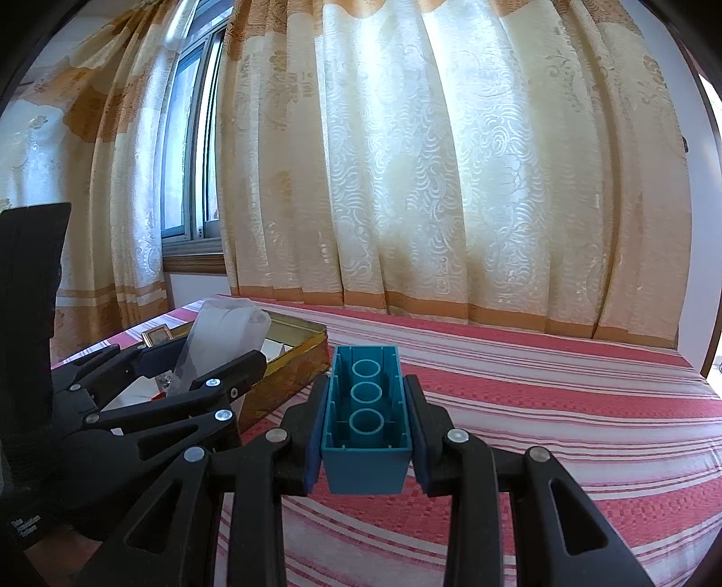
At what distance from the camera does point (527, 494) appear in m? 0.053
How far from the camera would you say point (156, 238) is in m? 0.776
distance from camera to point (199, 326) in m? 0.162
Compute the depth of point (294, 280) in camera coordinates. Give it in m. 0.597
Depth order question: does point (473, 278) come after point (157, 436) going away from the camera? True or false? true
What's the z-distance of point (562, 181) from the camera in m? 0.338
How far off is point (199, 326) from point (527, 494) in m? 0.193
